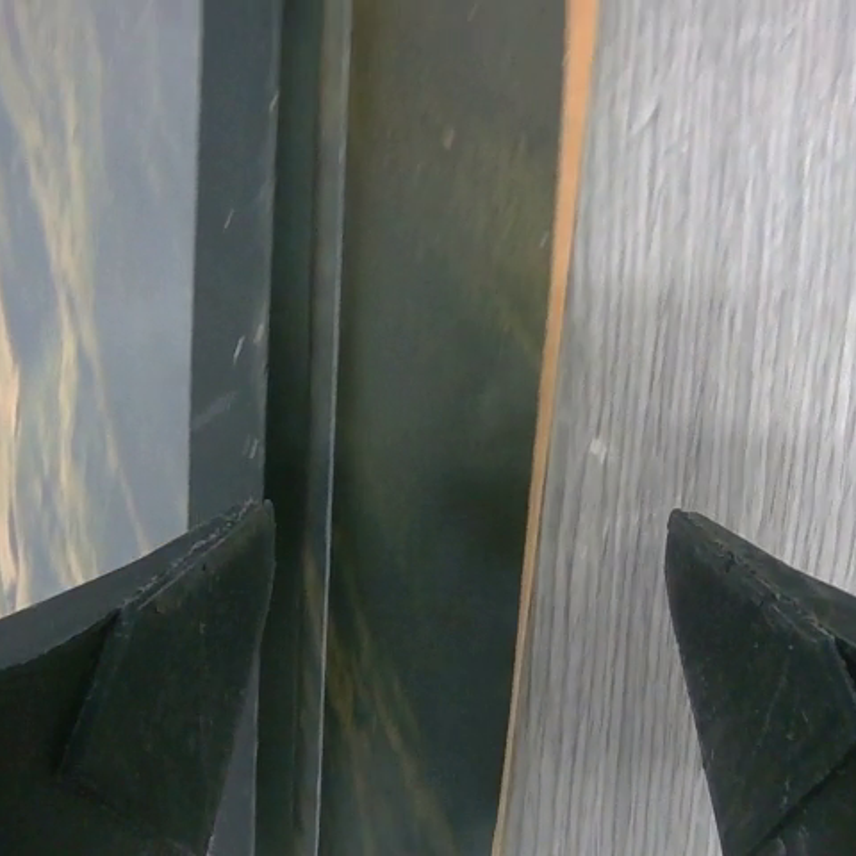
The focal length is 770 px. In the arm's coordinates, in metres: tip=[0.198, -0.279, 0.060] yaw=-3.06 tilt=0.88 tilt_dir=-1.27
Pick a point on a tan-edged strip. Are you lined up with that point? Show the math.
Tan-edged strip: at (439, 359)
Where the gripper would land, going straight down: (512, 502)
Gap right in the picture ≈ -0.018 m
Gap up in the picture ≈ 0.036 m
Picture right, in the arm's axes = (cos(yaw), sin(yaw)) = (cos(-3.06), sin(-3.06)) = (-0.997, -0.082)
Picture up, in the arm's axes = (-sin(yaw), cos(yaw)) = (0.082, -0.997)
Move = gap right × picture right + gap up × picture up = -0.018 × (-0.997, -0.082) + 0.036 × (0.082, -0.997) = (0.021, -0.034) m
New position = tip + move = (0.198, -0.279) + (0.021, -0.034) = (0.219, -0.313) m
Length of the move = √(0.021² + (-0.034)²) = 0.040 m
Lined up (within 0.02 m)? 0.040 ≥ 0.02, so no
